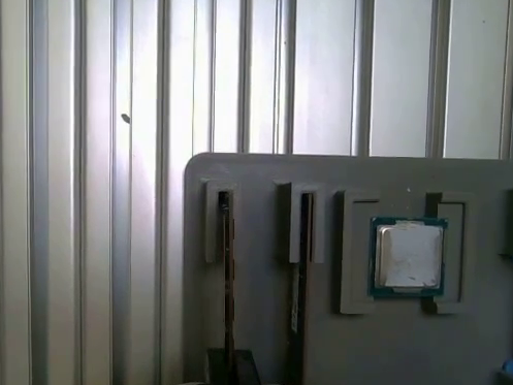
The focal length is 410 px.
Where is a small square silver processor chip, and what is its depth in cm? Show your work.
Pixel: (410, 246)
Edges: (407, 290), (410, 221)
Size in pixels = sqrt((410 - 407)^2 + (290 - 221)^2) = 69 px
Actual size ≈ 3.2 cm
Depth = focal length * actual size / size in pixels = 410 * 3.2 / 69 = 19.0 cm
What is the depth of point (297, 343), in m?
0.189
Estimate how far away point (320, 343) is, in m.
0.200
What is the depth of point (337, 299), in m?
0.197
